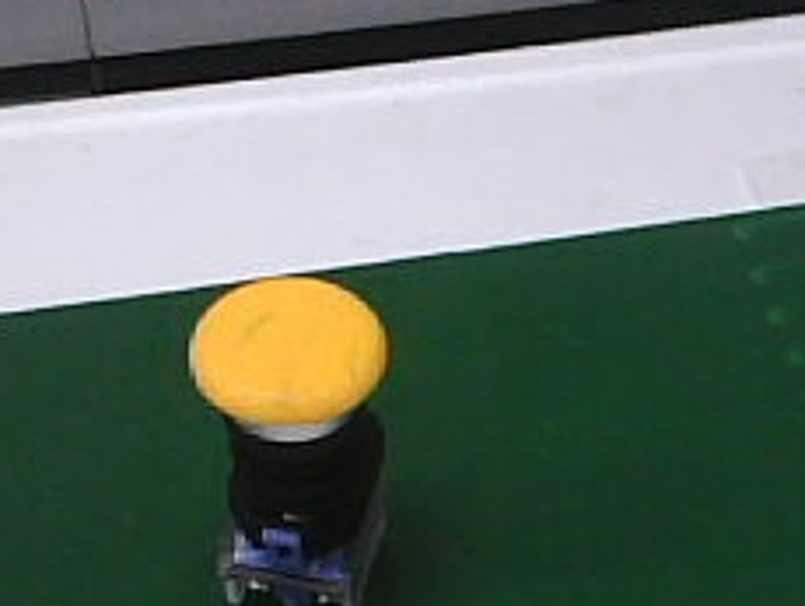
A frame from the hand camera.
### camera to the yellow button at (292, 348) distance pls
Close to 32.3 centimetres.

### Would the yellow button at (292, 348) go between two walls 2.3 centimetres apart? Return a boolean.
False

